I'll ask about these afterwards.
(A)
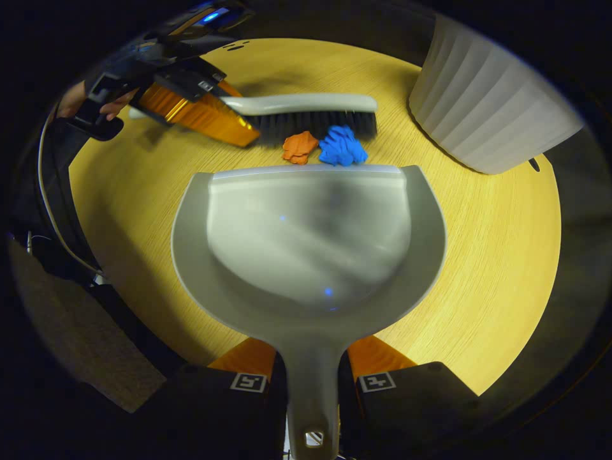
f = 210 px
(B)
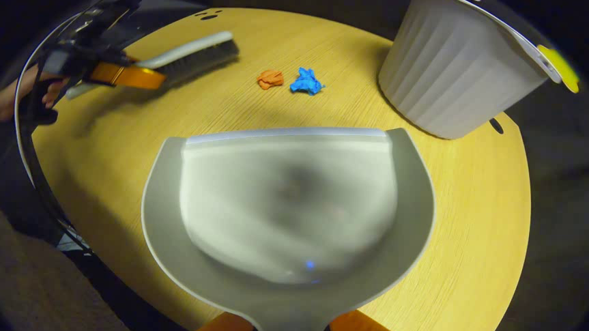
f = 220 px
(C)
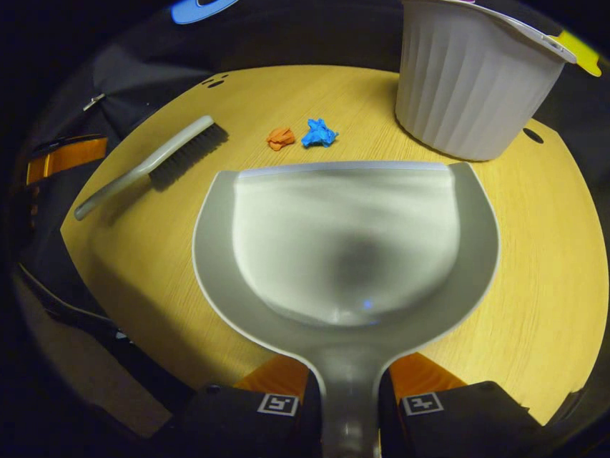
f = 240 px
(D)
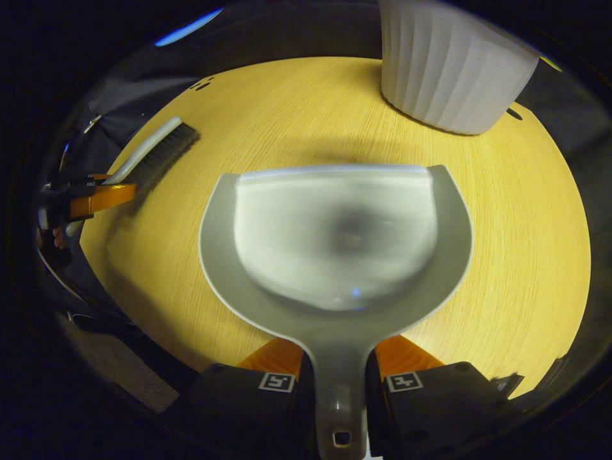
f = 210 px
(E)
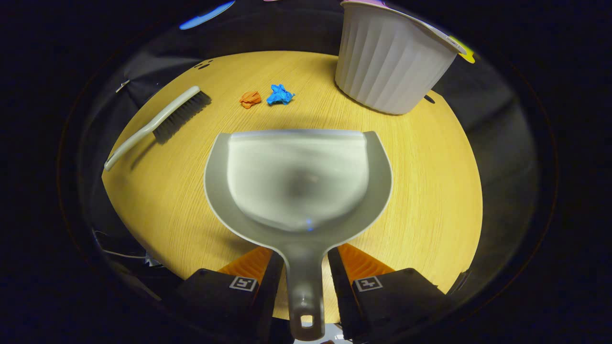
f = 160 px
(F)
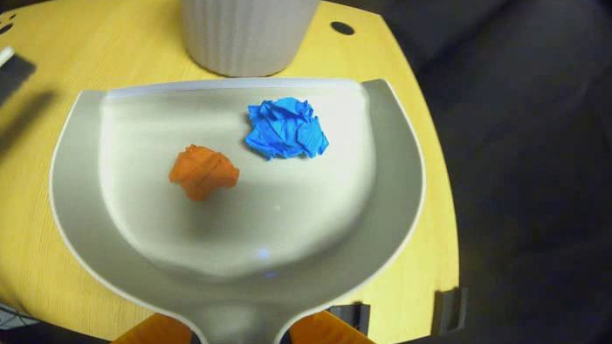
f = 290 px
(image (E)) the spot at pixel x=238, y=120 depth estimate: 8.5 inches
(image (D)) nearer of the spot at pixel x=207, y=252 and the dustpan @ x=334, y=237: The spot at pixel x=207, y=252
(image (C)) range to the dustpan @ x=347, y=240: 6.9 inches
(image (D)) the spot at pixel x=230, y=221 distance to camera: 7.2 inches
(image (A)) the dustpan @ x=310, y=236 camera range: 6.9 inches
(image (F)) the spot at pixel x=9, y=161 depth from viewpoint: 8.5 inches
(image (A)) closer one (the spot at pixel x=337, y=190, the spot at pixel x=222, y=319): The spot at pixel x=222, y=319
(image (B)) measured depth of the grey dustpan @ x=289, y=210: 6.7 inches
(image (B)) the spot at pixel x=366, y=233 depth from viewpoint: 6.1 inches
